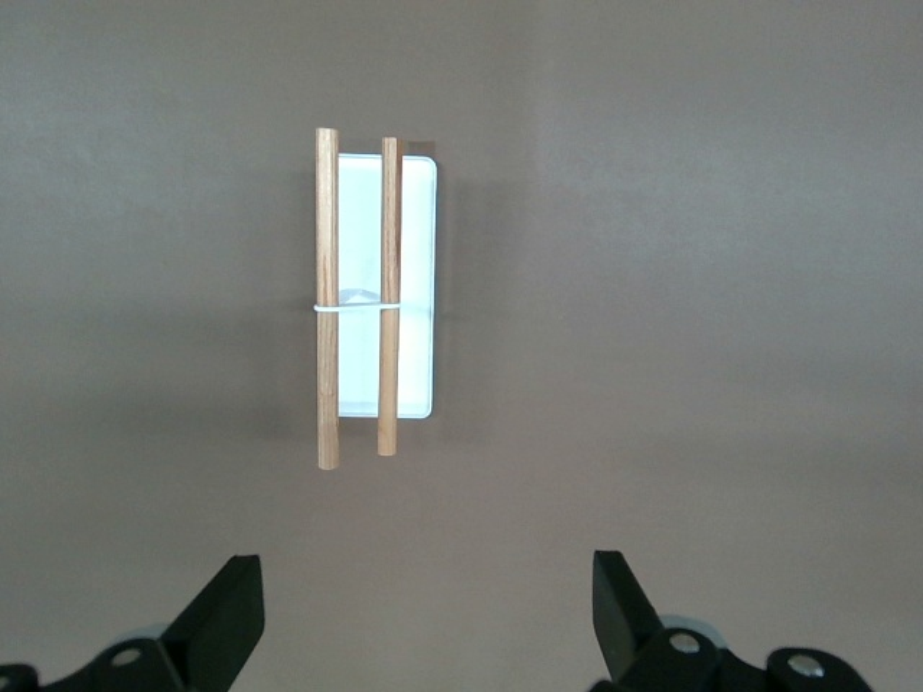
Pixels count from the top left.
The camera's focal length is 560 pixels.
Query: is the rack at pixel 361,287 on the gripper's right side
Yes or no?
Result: no
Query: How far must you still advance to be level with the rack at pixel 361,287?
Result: 349 mm in the pointing direction.
